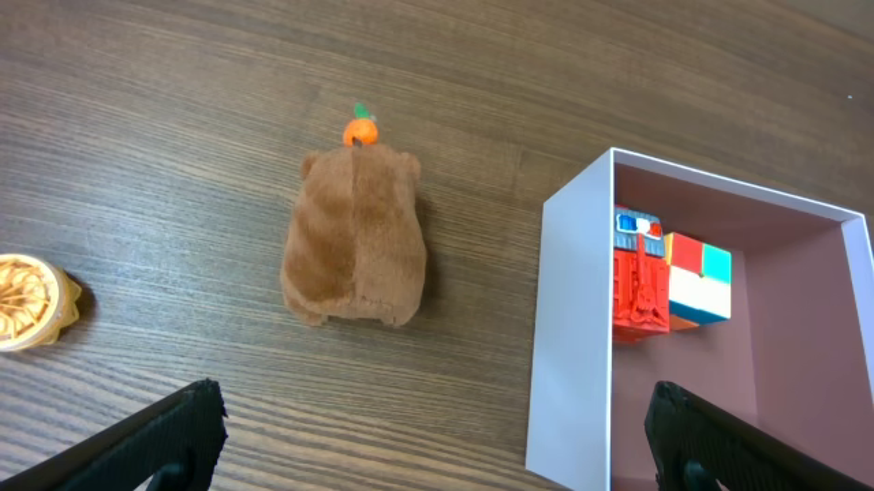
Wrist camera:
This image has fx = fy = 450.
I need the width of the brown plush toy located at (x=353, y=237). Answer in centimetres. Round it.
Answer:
About 7 centimetres.
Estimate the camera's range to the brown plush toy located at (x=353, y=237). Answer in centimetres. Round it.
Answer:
About 22 centimetres.
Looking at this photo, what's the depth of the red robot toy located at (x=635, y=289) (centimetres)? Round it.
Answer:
About 26 centimetres.
